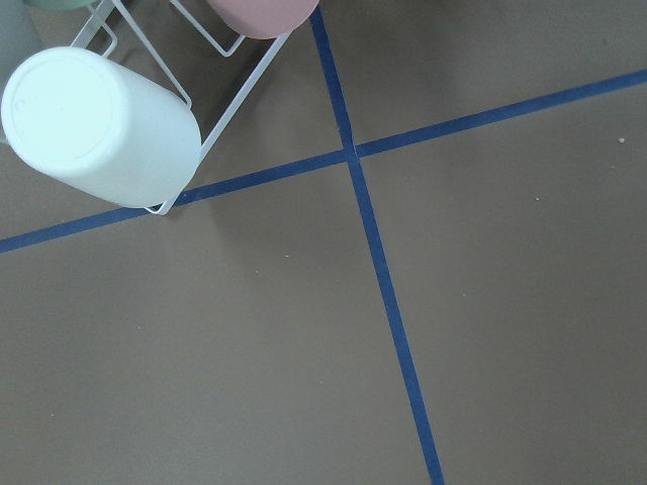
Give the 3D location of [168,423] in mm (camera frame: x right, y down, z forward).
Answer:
(-122, 140, 369)

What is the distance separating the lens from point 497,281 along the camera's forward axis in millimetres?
356

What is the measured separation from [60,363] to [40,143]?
0.23 meters

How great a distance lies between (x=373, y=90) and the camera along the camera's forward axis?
0.36m

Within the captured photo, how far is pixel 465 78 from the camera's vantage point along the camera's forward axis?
1.171ft

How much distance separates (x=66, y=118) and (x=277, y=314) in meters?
0.21

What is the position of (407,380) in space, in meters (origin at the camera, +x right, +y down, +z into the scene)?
(0.064, 0.103, 0.360)

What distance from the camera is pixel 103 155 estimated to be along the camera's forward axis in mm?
207

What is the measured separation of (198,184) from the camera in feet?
1.21

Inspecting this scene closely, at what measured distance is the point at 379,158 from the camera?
360mm

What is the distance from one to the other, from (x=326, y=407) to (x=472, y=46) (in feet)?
0.98

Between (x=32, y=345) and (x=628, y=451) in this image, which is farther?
(x=32, y=345)

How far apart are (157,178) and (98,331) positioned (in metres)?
0.18

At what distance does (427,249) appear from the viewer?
35.9cm

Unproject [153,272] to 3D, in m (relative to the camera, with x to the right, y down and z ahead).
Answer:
(-0.134, 0.021, 0.369)

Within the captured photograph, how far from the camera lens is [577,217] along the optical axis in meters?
0.35

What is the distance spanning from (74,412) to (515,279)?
360mm

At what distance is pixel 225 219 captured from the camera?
366 millimetres

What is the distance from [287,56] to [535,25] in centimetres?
18.9
